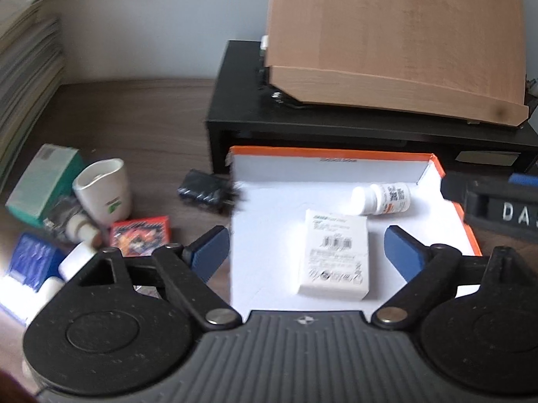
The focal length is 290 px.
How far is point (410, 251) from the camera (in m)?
0.109
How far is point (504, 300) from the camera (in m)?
0.057
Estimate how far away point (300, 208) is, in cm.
29.0
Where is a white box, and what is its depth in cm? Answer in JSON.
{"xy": [336, 254], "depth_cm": 23.3}
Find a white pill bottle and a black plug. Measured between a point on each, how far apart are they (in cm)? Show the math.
White pill bottle: pixel (383, 198), depth: about 27.9 cm
Black plug: pixel (206, 190), depth: about 26.6 cm
Offset across the image: about 17.2 cm
Depth offset = 27.9 - 26.6 = 1.3 cm
Total distance = sqrt(offset across the image^2 + depth offset^2) = sqrt(17.2^2 + 1.3^2) = 17.2 cm
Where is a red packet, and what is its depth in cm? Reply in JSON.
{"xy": [140, 234], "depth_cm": 22.1}
